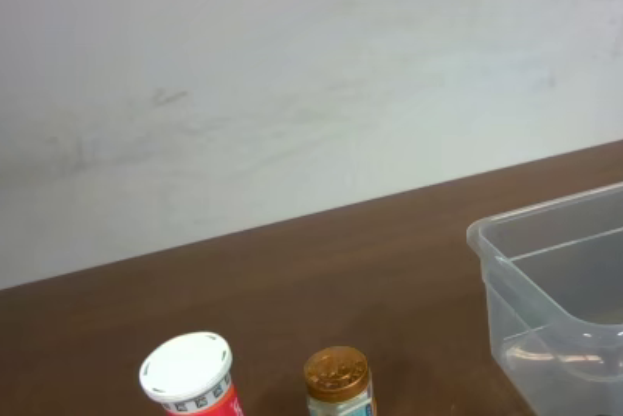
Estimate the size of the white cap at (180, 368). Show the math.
Physical span ≈ 3.1 cm
Opposite edges: (144, 387), (227, 345)
Apparent span = √((227 - 144)² + (387 - 345)²) = 93 px
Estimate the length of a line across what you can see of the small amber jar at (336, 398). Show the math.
Physical span ≈ 3.9 cm
Opposite edges: (307, 403), (372, 393)
Apparent span = √((372 - 307)² + (403 - 393)²) = 66 px
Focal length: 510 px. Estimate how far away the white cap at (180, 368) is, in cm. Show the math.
Distance = focal length · physical span / apparent span = 510 · 3.1 / 93 = 17.0 cm
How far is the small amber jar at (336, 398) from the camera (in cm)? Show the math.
Distance = focal length · physical span / apparent span = 510 · 3.9 / 66 = 30.1 cm
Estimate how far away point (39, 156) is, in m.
0.537
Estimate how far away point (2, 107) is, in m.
0.509
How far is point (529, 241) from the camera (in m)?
0.328
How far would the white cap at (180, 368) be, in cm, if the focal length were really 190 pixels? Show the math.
Distance = focal length · physical span / apparent span = 190 · 3.1 / 93 = 6.3 cm
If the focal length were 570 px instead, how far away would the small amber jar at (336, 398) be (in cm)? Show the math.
Distance = focal length · physical span / apparent span = 570 · 3.9 / 66 = 33.7 cm
